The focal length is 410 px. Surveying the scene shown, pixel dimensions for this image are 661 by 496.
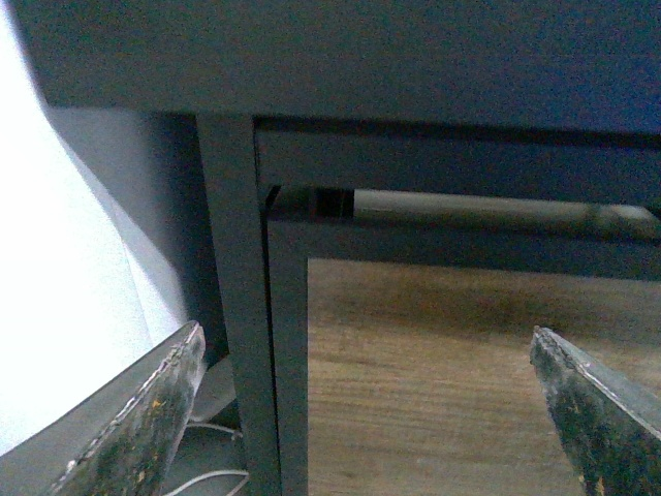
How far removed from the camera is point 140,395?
0.073m

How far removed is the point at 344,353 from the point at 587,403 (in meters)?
0.275

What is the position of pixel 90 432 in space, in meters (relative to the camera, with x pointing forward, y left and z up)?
(0.064, 0.038, -0.028)

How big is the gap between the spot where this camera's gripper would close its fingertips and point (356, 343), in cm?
24.4

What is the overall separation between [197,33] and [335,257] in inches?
6.26

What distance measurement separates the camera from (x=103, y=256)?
29.9cm

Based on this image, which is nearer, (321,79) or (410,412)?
(321,79)

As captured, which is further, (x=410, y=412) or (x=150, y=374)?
(x=410, y=412)

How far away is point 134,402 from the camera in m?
0.071

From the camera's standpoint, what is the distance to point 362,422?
0.391 m

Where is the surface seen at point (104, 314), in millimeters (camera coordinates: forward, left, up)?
(317, 175, -49)

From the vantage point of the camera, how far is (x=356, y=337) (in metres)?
0.336

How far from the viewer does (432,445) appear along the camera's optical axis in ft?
1.310

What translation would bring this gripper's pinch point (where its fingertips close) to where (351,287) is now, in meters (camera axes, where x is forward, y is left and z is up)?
(0.207, -0.007, -0.005)

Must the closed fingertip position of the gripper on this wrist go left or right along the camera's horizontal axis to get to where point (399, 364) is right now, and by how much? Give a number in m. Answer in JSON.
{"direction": "right", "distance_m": 0.050}

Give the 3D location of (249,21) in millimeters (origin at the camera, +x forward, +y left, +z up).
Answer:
(175, 35, 99)

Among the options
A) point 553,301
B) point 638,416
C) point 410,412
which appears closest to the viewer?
point 638,416

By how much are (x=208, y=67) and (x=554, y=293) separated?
0.263 m

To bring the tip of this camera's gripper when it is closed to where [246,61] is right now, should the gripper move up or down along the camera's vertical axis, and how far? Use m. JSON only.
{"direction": "up", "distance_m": 0.107}

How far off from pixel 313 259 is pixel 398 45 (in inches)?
6.20

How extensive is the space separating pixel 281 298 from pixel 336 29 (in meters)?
0.195

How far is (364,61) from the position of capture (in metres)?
0.179

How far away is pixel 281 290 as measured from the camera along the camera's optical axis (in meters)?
0.310

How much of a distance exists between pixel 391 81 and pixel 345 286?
0.163 meters

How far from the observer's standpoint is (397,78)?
0.182m

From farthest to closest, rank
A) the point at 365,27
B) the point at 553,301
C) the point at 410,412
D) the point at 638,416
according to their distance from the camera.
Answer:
the point at 410,412 → the point at 553,301 → the point at 365,27 → the point at 638,416

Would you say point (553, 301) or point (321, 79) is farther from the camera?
point (553, 301)
